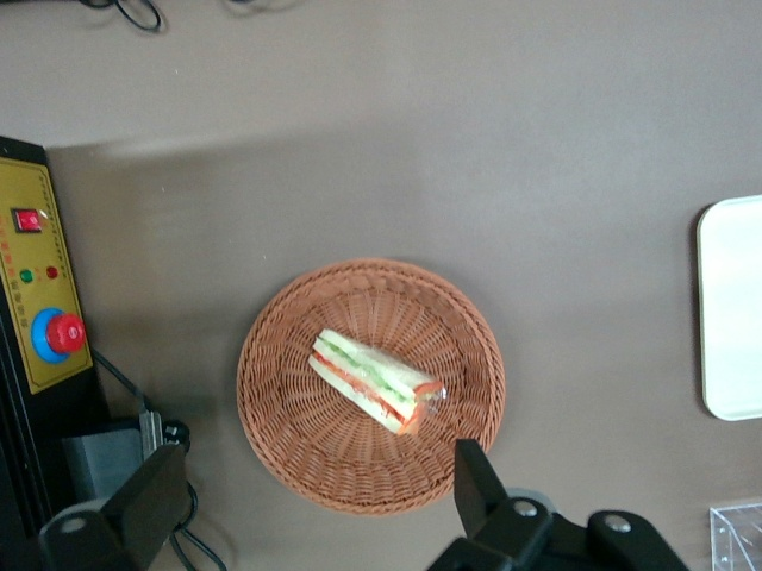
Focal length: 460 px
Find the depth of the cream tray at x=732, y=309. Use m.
around 0.544 m
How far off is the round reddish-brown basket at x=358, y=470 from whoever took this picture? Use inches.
around 21.8 in
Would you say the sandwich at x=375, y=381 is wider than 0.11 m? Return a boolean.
false
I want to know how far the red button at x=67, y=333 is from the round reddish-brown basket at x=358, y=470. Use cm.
around 35.9 cm
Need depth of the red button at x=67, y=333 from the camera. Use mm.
around 494 mm
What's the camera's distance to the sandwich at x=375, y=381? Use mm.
around 460 mm
